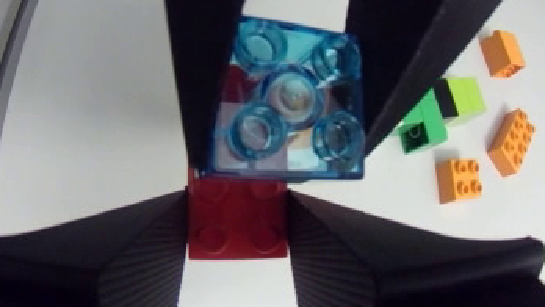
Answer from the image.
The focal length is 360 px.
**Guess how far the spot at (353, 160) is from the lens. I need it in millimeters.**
about 68 millimeters

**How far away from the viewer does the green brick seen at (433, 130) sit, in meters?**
about 0.232 meters

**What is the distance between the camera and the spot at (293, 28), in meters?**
about 0.064 meters

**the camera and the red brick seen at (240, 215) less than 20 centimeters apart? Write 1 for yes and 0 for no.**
1

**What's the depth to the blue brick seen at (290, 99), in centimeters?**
about 6.4 centimeters

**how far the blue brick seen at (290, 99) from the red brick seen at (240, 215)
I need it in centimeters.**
about 6.0 centimeters

